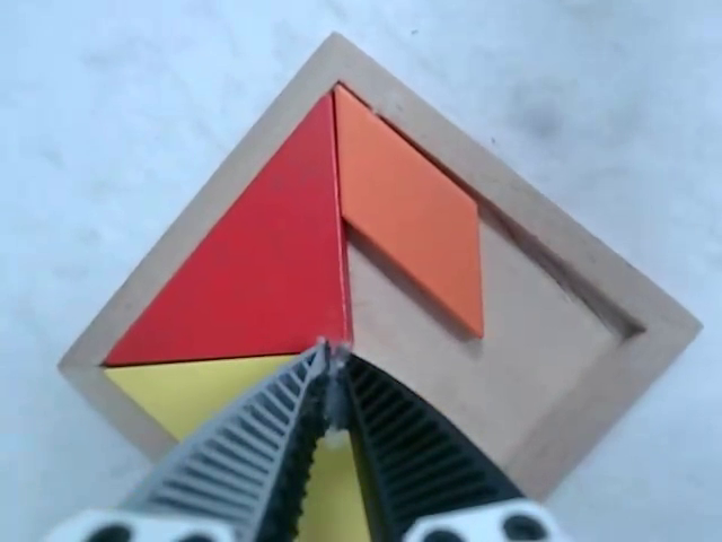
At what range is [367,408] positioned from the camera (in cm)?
10.8

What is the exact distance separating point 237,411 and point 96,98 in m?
0.094

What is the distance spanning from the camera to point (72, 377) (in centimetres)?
13.3

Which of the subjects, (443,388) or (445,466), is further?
(443,388)

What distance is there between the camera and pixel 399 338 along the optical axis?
13.0 centimetres

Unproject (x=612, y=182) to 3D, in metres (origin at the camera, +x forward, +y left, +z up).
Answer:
(0.126, -0.064, 0.020)

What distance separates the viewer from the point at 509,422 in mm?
127

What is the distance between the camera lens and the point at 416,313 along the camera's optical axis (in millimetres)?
129

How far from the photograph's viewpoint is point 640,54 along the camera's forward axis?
0.125 meters

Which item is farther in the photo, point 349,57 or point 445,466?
point 349,57

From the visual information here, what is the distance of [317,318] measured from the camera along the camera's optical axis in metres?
0.125

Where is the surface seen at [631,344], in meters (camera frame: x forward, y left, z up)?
(0.123, -0.067, -0.019)

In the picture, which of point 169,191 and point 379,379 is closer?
point 379,379

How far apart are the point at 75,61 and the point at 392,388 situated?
0.120 m

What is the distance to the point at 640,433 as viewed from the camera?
126mm

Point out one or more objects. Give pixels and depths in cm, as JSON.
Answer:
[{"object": "square wooden tray", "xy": [632, 328], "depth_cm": 12.3}, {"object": "red triangle", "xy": [261, 272], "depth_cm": 12.7}, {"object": "orange parallelogram", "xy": [412, 208], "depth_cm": 12.2}, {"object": "yellow triangle", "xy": [204, 390], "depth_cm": 12.8}]

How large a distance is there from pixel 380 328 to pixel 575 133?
6.8cm

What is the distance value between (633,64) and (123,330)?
0.467 ft
